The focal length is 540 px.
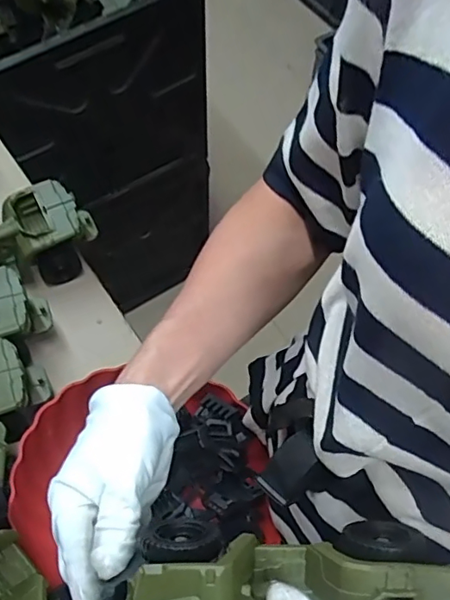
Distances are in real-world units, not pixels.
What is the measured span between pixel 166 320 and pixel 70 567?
0.169 m

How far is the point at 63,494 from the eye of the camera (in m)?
0.299

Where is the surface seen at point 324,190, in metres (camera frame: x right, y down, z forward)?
(0.063, -0.060, 0.377)

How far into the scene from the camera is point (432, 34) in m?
0.239

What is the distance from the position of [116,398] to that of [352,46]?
0.713 feet

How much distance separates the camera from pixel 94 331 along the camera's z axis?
605 mm

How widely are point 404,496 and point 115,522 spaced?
0.551 feet

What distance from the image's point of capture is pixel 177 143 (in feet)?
3.874

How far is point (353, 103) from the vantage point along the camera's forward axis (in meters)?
0.311

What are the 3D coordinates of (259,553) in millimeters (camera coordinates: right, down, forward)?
(19, 142, 274)

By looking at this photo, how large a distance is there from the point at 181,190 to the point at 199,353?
0.922 metres

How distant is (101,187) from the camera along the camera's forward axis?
114.3 centimetres

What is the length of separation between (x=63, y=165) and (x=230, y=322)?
77.5 cm

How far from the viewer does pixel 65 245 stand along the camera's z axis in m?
0.611

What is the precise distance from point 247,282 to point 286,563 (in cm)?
19.5

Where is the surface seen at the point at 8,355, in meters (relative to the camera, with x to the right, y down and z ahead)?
(-0.203, 0.059, 0.512)

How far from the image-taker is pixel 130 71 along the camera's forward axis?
1.024m

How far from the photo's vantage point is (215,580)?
0.231m
